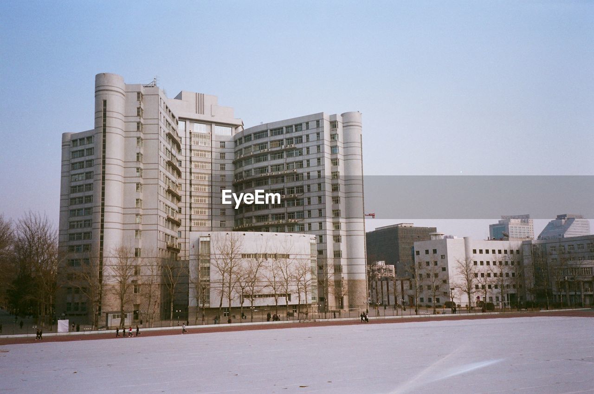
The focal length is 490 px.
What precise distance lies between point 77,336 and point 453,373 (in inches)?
1942

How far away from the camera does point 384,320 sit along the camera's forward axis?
2948 inches

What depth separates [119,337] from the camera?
57.9 m

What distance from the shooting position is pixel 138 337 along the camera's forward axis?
184 feet

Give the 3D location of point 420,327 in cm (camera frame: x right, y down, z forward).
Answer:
(1449, 1539, 5800)

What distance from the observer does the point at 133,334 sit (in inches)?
2389

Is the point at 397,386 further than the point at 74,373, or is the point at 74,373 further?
the point at 74,373

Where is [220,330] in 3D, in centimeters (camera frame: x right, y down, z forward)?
(-993, 1738, 6412)

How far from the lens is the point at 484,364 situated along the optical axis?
2819 cm

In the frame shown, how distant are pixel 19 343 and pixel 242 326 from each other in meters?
28.4

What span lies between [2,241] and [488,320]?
7250 cm

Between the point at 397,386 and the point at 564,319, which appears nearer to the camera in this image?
the point at 397,386

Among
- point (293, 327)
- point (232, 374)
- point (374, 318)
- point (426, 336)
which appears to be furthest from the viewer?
point (374, 318)

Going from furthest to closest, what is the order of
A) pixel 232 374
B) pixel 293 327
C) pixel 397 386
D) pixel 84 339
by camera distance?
pixel 293 327 → pixel 84 339 → pixel 232 374 → pixel 397 386

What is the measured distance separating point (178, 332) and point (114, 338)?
26.5 feet

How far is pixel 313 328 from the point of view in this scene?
61656 mm

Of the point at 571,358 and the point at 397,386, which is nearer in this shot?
the point at 397,386

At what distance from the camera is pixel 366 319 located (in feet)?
233

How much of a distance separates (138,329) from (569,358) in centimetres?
5201

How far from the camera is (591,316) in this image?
73.7 metres

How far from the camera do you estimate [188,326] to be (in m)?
70.2

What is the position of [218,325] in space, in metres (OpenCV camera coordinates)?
(-11.46, 18.65, 71.81)

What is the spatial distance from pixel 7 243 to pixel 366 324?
58145 millimetres
